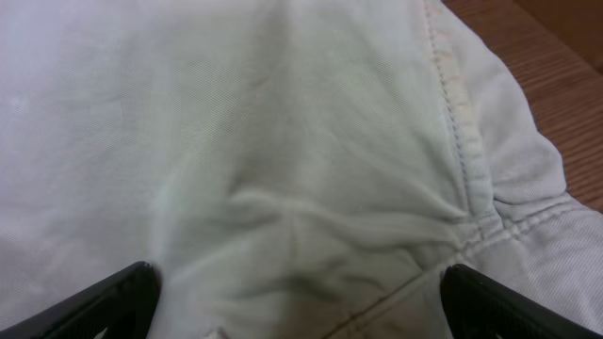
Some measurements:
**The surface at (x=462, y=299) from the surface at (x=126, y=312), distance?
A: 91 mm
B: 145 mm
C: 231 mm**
A

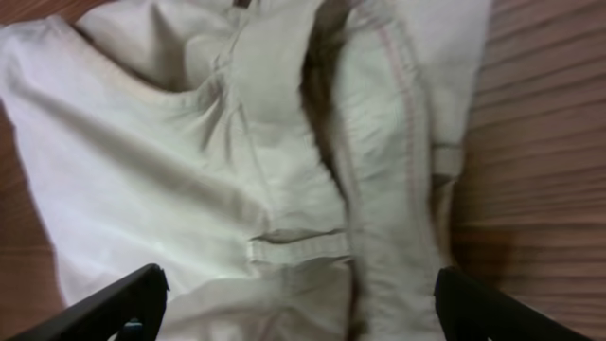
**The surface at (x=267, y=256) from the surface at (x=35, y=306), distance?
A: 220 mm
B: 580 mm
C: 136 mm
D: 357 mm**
D

